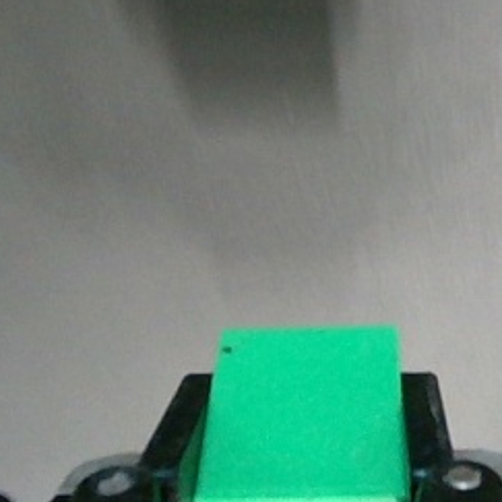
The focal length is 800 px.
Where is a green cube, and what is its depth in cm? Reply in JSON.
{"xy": [302, 492], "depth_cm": 12.8}
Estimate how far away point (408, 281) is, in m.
0.234
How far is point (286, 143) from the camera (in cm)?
20.3
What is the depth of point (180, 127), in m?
0.200
